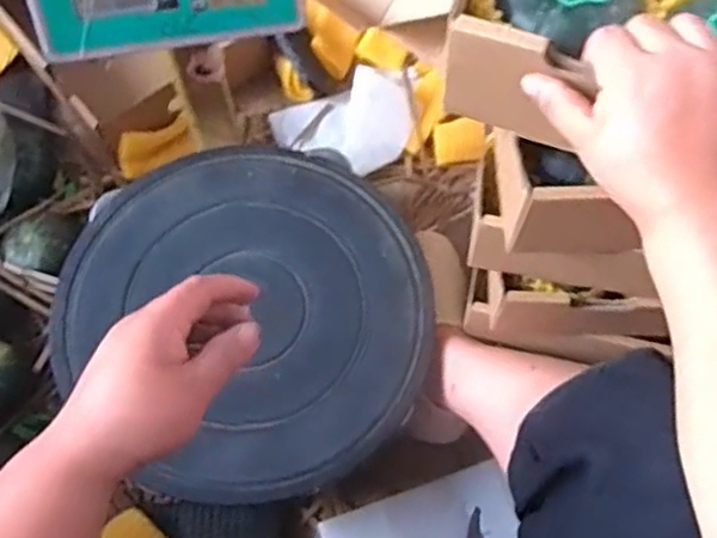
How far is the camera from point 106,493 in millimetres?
365

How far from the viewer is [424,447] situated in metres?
0.825

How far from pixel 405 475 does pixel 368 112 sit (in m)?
0.454

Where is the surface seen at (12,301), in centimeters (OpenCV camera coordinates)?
(-39.9, 4.0, 87.5)

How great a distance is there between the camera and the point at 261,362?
76.7 cm

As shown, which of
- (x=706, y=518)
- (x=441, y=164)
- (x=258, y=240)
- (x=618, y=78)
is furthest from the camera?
(x=441, y=164)

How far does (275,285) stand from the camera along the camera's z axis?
798mm

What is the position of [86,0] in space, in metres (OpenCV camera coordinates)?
(-0.241, -0.236, 0.694)

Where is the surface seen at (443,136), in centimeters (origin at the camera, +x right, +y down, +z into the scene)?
(10.9, -16.6, 97.6)

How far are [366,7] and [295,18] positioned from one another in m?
0.364

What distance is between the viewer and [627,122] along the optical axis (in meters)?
0.389

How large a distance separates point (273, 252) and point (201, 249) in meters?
0.076

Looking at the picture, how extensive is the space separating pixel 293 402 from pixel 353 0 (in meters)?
0.610

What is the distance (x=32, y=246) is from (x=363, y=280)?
1.316ft

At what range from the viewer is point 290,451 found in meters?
0.727

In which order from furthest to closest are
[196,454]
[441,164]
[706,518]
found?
[441,164] → [196,454] → [706,518]

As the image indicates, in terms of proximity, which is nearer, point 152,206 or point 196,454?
point 196,454

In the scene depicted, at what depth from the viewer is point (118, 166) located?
3.150 feet

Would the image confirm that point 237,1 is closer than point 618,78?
No

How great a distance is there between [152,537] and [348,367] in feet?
0.869

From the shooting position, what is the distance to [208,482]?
710mm

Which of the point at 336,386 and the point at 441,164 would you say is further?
the point at 441,164

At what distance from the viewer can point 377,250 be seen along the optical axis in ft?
2.649
